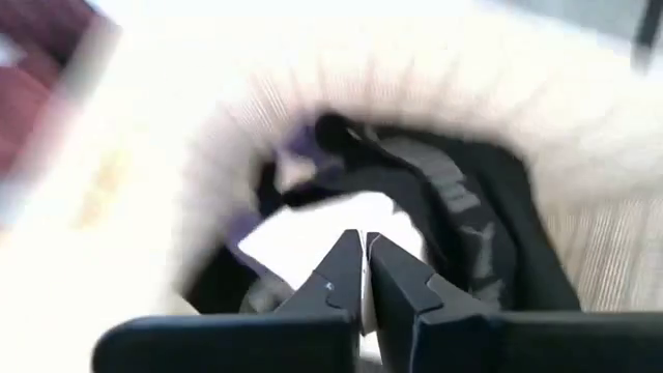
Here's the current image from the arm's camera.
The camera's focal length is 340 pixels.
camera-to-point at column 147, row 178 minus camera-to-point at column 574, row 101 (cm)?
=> 4.3cm.
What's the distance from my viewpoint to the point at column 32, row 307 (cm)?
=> 18.7cm.
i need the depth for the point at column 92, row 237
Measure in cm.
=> 20.9cm.
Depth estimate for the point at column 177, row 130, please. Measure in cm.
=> 24.6cm.
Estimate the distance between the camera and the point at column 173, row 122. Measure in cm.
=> 23.9cm.
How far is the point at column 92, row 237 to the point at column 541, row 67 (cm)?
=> 28.3cm.
